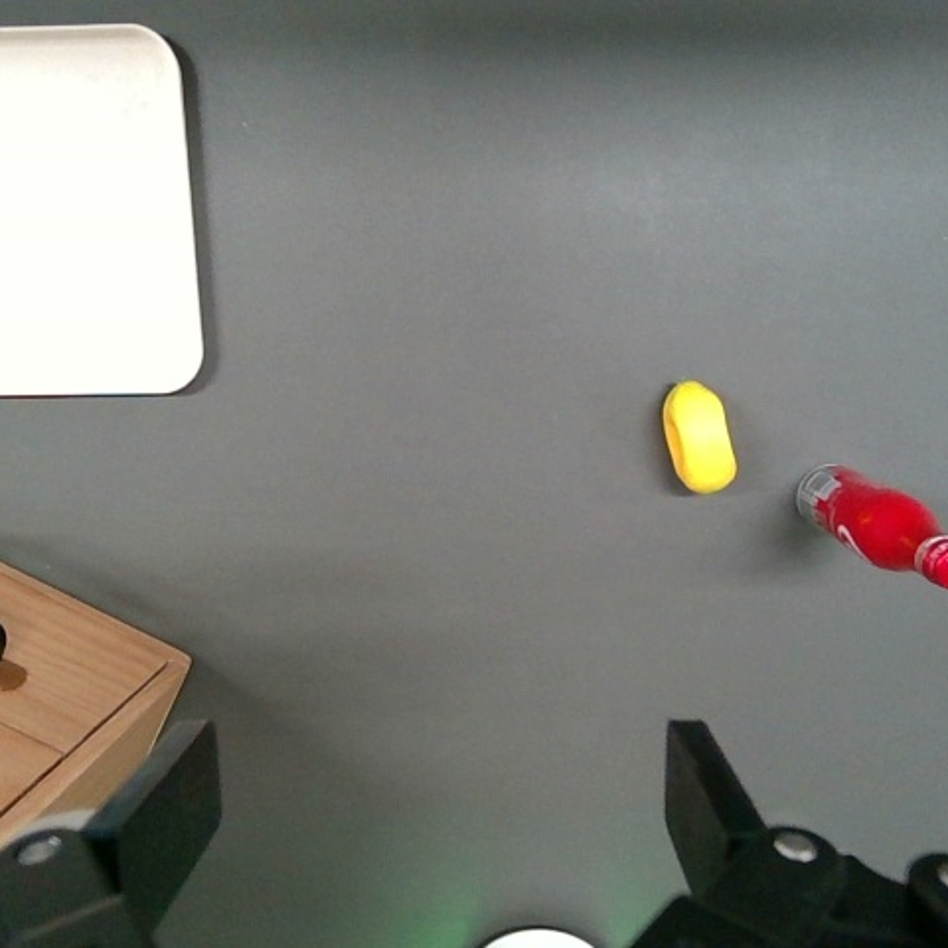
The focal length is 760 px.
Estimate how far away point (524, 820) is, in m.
0.666
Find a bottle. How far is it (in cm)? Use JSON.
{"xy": [873, 518], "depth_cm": 49.2}
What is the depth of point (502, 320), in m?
0.589
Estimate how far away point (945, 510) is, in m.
0.610
